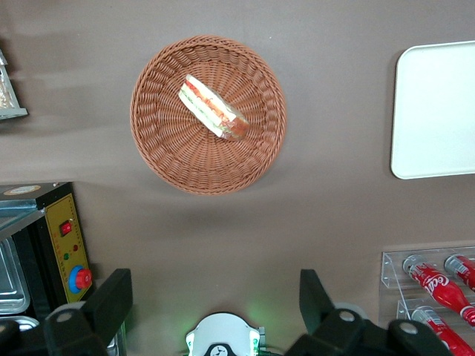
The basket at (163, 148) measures 29.1 centimetres across.
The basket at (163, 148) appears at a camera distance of 59.1 centimetres.
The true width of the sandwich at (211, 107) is 5.4 centimetres.
